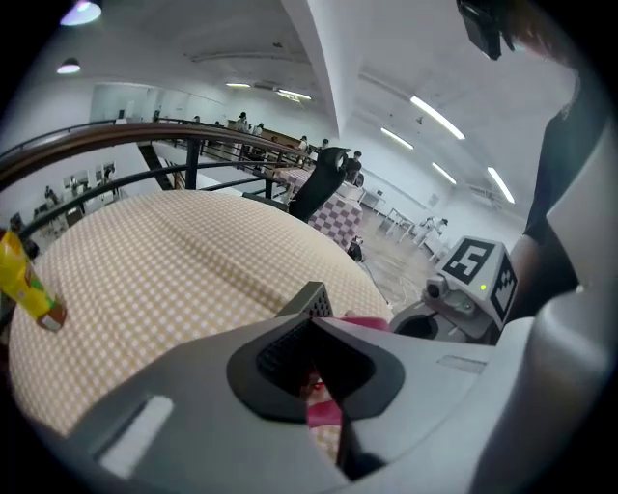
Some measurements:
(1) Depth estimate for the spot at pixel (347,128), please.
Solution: 528.0 centimeters
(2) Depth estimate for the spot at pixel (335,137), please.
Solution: 540.8 centimeters
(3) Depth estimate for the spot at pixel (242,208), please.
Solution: 55.0 centimeters
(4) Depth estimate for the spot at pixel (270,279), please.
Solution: 34.8 centimeters
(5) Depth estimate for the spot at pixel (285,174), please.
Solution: 145.9 centimeters
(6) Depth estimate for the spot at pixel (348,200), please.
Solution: 165.7 centimeters
